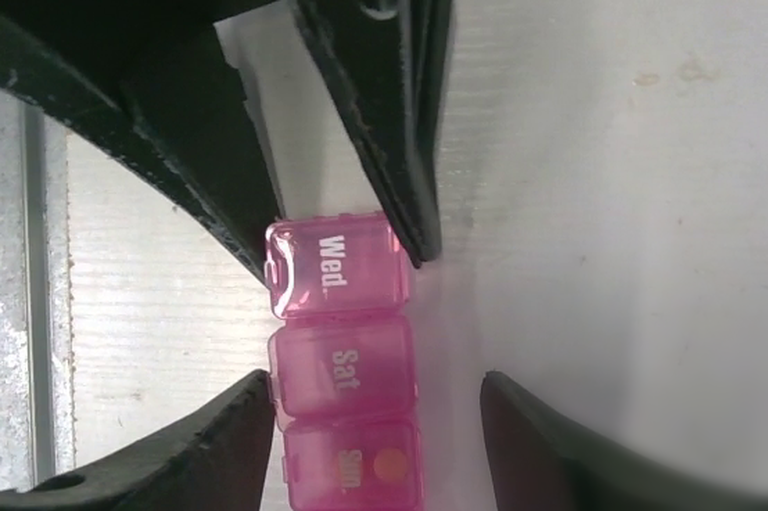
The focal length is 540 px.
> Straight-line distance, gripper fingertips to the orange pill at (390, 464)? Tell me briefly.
Around 2.3 centimetres to the orange pill at (390, 464).
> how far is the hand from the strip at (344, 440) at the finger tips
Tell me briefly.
approx 2.0 centimetres
